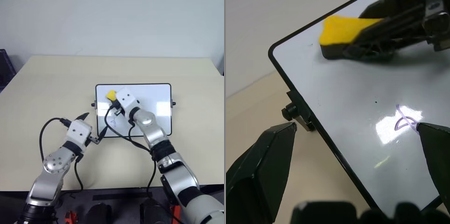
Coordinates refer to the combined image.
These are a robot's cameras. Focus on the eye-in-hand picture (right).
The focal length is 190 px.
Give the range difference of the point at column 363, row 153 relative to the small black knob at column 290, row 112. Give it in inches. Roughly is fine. approx. -1 in
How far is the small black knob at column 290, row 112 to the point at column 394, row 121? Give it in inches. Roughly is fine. approx. 4 in
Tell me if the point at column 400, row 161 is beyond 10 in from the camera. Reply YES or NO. NO
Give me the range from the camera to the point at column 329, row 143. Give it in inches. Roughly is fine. approx. 6 in
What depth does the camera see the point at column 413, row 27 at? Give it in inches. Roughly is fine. approx. 5 in
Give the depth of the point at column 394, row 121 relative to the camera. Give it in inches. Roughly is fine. approx. 6 in
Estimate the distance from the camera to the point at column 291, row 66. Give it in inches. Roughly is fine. approx. 7 in
